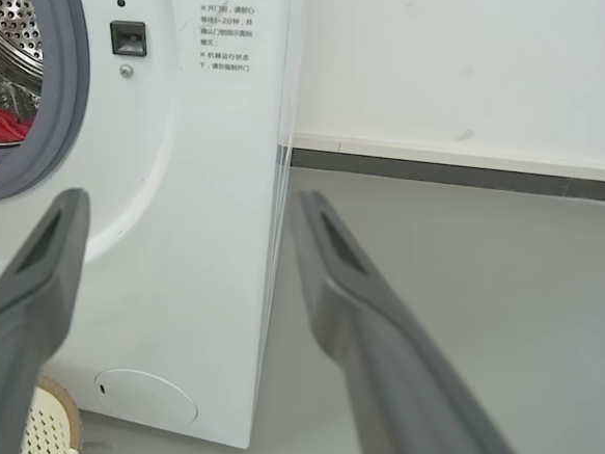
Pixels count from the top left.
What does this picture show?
A gripper's two grey fingers reach toward the front of a white front-loading washing machine with its drum partly visible, standing on a grey floor beside a white wall.

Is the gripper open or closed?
It is open.

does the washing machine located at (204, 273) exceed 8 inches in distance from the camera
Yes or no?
Yes

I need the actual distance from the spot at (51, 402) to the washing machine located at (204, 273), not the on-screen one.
Around 8.9 inches

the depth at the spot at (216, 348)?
Around 18.5 inches

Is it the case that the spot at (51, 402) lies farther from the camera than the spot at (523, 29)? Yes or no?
No

